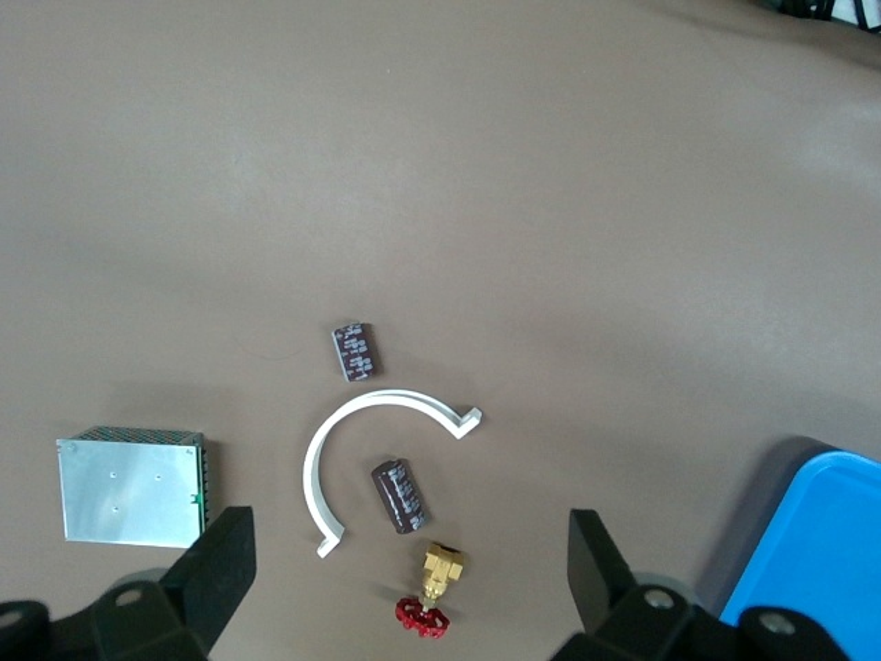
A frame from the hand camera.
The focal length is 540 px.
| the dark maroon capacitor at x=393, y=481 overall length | 0.064 m. |
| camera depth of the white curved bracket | 0.469 m. |
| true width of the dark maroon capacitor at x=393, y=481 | 0.032 m. |
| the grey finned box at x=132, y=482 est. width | 0.134 m. |
